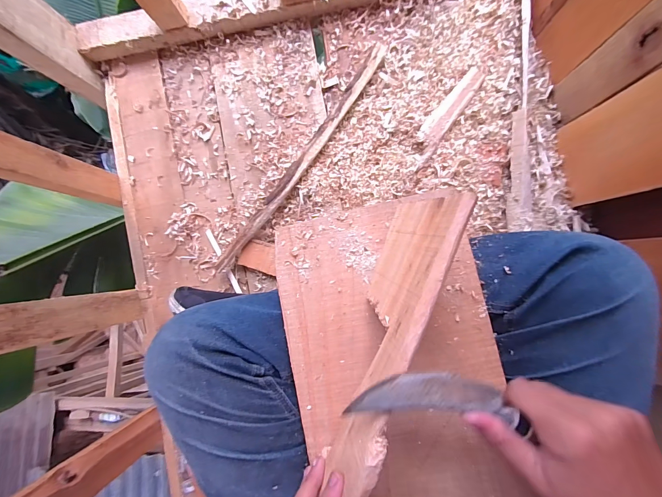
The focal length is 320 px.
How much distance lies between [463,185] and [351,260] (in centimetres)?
26.6

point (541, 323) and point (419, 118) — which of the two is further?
point (419, 118)

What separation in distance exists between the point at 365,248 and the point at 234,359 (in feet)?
0.567

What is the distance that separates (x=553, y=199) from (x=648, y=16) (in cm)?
21.9

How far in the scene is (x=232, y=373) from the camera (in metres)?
0.317

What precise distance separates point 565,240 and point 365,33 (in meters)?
0.440

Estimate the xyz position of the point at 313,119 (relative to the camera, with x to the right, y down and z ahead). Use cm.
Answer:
(-3.0, -21.2, 53.2)

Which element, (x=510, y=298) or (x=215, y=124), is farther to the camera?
(x=215, y=124)

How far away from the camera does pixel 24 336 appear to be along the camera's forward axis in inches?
14.53

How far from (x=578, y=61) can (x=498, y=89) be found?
9.8 cm

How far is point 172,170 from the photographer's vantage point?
545 mm

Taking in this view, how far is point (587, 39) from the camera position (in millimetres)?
401

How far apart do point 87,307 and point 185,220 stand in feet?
0.613

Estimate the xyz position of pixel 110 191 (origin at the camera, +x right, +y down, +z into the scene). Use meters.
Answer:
(-0.364, -0.094, 0.533)

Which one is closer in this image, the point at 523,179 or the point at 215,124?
the point at 523,179

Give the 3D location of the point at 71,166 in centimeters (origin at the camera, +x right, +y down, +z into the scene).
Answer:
(-37.1, -11.7, 46.1)

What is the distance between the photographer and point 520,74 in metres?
0.487

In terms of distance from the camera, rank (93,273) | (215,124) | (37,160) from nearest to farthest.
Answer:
(37,160), (215,124), (93,273)

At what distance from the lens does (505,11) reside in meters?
0.495

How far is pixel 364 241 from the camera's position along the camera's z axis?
1.092 ft

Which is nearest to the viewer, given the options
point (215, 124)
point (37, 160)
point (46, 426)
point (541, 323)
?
point (541, 323)

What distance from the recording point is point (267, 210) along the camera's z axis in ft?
1.682

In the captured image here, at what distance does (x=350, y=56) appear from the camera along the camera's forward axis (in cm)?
52.8
